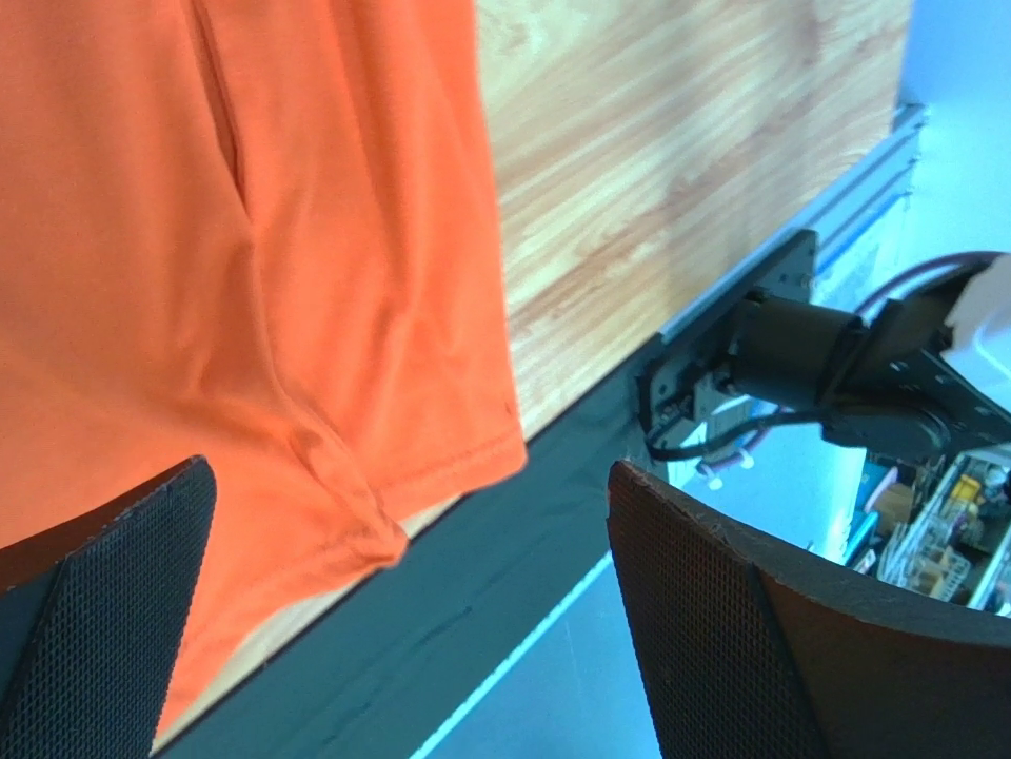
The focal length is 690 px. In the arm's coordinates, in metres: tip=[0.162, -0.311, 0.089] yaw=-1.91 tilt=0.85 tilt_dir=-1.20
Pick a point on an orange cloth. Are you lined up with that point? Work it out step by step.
Orange cloth: at (114, 246)
Where the gripper would land, going straight down: (243, 379)
Error right in the image ~ -0.030 m
Error up in the image ~ 0.042 m
Image right, in the arm's axes = (cos(yaw), sin(yaw)) = (cos(-1.91), sin(-1.91)) = (-0.333, -0.943)
Image up, in the arm's axes = (-sin(yaw), cos(yaw)) = (0.943, -0.333)
Move = error right * image right + error up * image up = -0.030 * (-0.333, -0.943) + 0.042 * (0.943, -0.333) = (0.050, 0.014) m
Goal = tip + move = (0.162, -0.311) + (0.050, 0.014) = (0.212, -0.297) m
Length of the move = sqrt(0.050**2 + 0.014**2) = 0.052 m
Lined up (within 0.02 m)? 0.052 >= 0.02, so no
